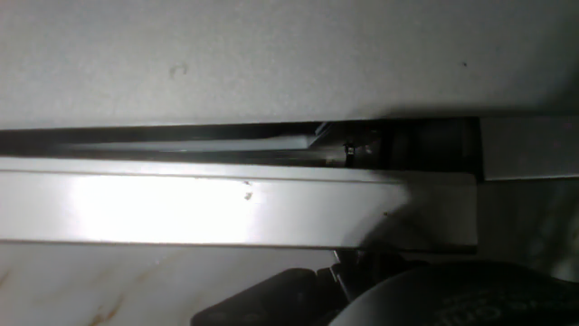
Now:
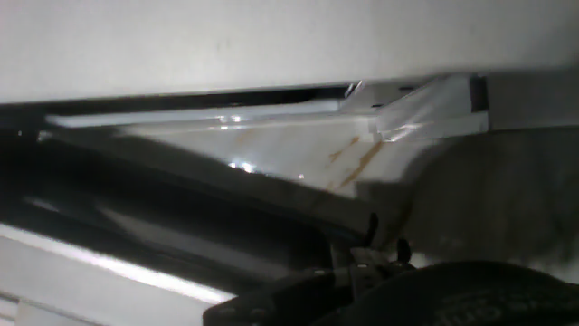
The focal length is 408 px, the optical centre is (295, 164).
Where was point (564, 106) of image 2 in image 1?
[561, 156]
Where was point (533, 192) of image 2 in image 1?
[503, 235]
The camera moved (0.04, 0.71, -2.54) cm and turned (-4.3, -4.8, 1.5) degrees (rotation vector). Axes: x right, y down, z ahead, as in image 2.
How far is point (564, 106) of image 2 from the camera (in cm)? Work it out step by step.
Match in image 1: (561, 156)
Lens distortion: small
With the camera's turn undone = (561, 156) rotated by (4.3, 4.8, -1.5) degrees = (613, 116)
Disparity in x = 613 - 564 = 49 px
Pixels from centre = 613 - 295 = 318 px
Depth = (focal length × move right - pixels from centre × move ahead) / disparity = (408 × 0.04 - 318 × (-2.54)) / 49 = (16.32 - (-807.72)) / 49 = 824.04 / 49 = 16.8 cm
